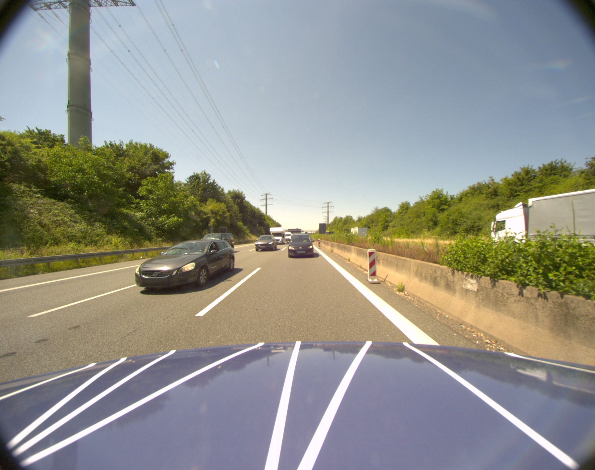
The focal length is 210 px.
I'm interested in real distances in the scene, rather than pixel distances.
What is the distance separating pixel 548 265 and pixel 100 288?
10993mm

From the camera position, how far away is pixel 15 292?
697 cm

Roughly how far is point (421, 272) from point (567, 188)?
30.2m

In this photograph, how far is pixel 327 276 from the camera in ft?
26.5

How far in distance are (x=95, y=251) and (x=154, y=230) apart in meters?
11.0

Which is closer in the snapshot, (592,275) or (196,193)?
(592,275)

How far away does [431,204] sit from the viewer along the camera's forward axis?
159ft

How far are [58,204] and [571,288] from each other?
27606 millimetres

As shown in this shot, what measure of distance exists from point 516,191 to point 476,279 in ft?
121

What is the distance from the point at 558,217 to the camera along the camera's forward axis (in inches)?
474

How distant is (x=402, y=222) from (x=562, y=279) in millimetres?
57821

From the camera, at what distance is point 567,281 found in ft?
7.57

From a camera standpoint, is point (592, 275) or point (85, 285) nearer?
point (592, 275)

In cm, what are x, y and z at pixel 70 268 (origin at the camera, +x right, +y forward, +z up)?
(-1265, 1157, -173)

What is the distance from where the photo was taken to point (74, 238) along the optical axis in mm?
15218

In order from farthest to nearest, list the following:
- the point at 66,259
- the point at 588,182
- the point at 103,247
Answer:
1. the point at 588,182
2. the point at 103,247
3. the point at 66,259

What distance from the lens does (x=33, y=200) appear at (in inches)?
636

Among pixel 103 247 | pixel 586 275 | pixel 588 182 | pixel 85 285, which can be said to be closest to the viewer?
pixel 586 275

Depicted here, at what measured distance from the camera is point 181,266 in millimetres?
6076

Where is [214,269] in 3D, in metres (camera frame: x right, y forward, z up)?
(-2.98, 7.41, -1.15)

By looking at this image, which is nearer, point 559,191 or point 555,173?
point 559,191

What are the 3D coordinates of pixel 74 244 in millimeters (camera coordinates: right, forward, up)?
(-15706, 14616, -502)

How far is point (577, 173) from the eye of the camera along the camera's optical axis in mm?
20688
